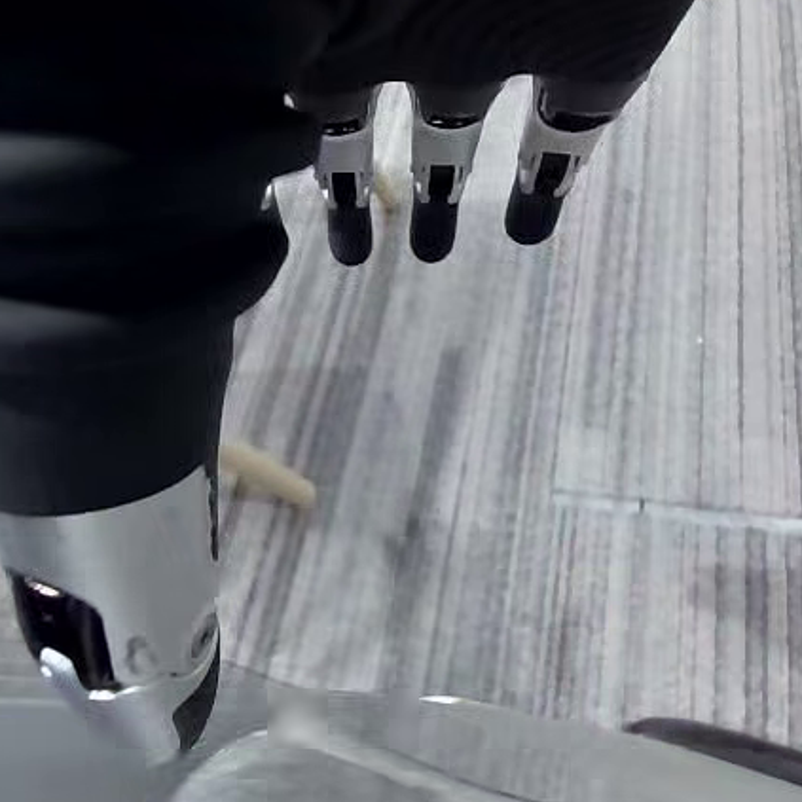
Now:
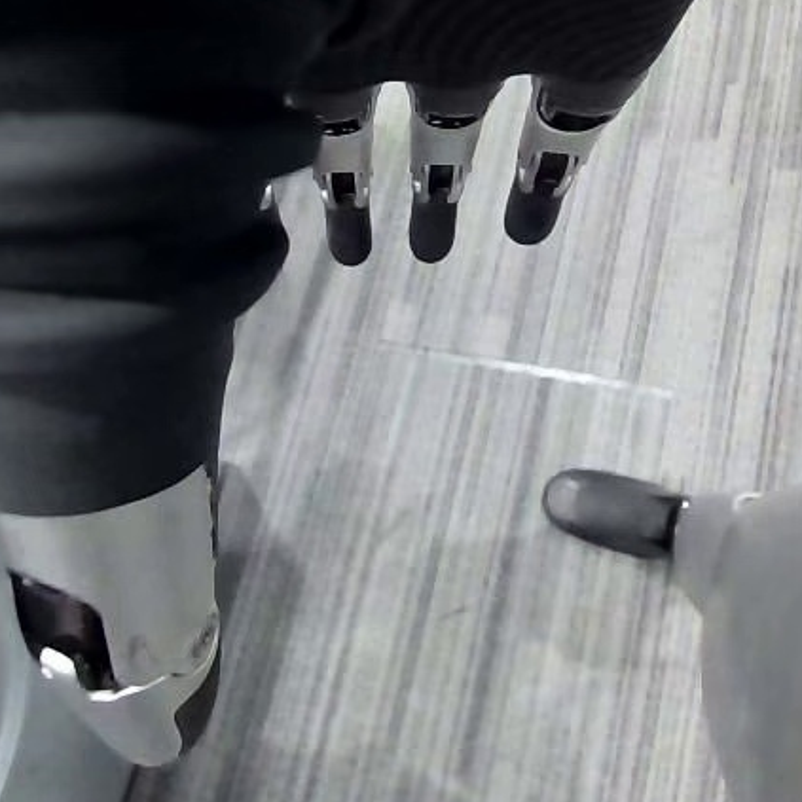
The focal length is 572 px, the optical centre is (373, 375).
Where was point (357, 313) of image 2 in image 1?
[511, 450]
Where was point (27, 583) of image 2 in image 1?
on the gripper
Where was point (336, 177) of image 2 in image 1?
on the gripper
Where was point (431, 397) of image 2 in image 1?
[670, 587]
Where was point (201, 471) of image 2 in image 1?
on the gripper
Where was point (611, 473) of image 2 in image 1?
out of view
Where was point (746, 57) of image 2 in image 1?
out of view
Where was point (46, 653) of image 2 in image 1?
on the gripper
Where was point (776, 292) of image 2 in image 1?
out of view
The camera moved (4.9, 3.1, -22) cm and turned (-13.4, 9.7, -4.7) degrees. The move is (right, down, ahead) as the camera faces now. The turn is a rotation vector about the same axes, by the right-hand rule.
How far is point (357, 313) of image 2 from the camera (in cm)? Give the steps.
Same point in image 1: (511, 450)
Lens distortion: small
Without the rotation = (511, 450) rotated by (13.4, -9.7, 4.7) degrees = (410, 322)
Shift in x = 410 - 357 = 53 px
Pixels from centre = 410 - 373 = 37 px
Depth = (focal length * move right - pixels from centre * move ahead) / shift = (572 * 4.9 - 37 * (-22)) / 53 = (2802.8 - (-814)) / 53 = 3616.8 / 53 = 68.2 cm
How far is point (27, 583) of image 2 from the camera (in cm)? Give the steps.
Same point in image 1: it moves with the camera, so can't triangulate
Depth ≈ 5.1 cm
